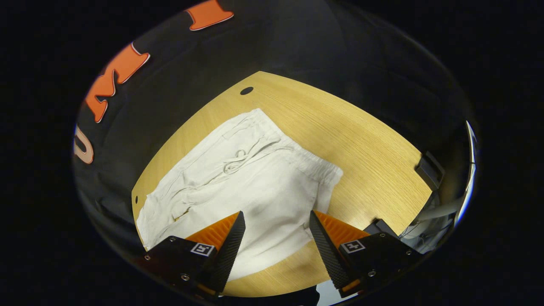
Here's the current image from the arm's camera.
(1) How much distance separates the camera from the trousers at (255,182)? Roughly is fine.
Solution: 23 centimeters
(2) Distance between the trousers at (255,182) and the spot at (308,191) please
Roughly is fine.
Solution: 9 centimeters
(3) Given 8 centimeters, is the spot at (334,174) nearer the camera than that? (yes/no)
Solution: no
(4) Give the depth of the spot at (228,200) relative to the camera. Roughly is fine.
Solution: 22 centimeters
(5) The spot at (311,188) or the spot at (360,150): which one is nearer the camera?
Solution: the spot at (311,188)
(6) Tell me how far it is between the spot at (359,125) and the spot at (334,174). Roughly is fine.
Solution: 16 centimeters
